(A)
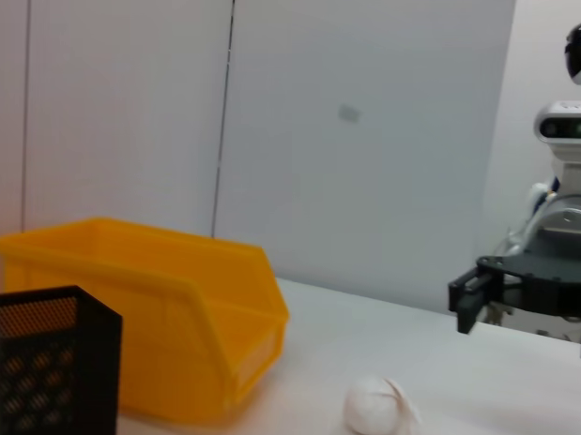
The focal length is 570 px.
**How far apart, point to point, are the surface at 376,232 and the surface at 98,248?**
41.8 centimeters.

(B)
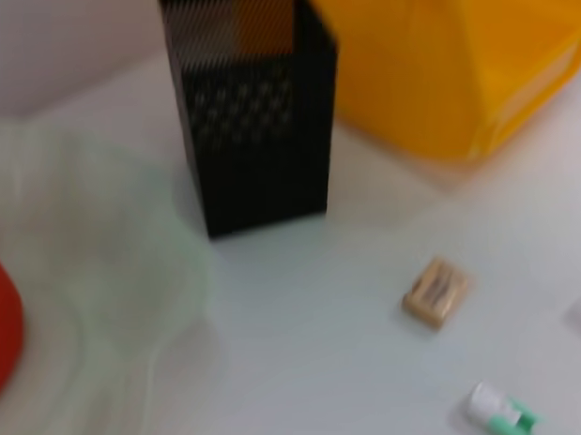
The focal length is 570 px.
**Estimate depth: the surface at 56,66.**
38.5 centimeters.

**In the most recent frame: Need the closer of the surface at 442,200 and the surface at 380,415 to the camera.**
The surface at 380,415.

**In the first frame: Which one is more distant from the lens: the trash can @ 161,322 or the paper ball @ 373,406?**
The paper ball.

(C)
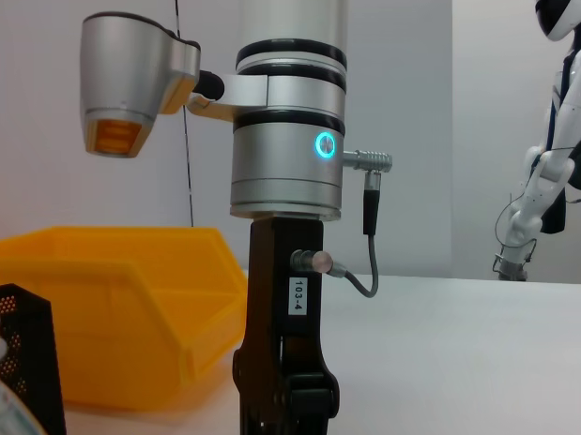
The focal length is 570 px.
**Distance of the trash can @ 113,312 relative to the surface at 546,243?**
244.5 centimeters.

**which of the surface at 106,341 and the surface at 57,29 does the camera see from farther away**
The surface at 57,29.

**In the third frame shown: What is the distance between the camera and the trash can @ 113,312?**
41.2 centimeters.

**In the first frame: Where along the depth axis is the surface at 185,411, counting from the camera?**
43.1 centimeters.

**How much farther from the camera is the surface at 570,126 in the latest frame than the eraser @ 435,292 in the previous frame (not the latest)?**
142.1 centimeters.

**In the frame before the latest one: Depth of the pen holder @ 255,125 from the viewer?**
27.0 centimeters.

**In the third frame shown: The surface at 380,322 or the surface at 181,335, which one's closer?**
The surface at 181,335.

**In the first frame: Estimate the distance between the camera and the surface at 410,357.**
63.1 centimeters.

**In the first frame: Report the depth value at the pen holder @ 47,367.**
32.6 centimeters.

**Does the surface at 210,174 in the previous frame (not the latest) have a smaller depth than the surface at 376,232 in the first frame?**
Yes.

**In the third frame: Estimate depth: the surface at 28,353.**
33.7 centimeters.

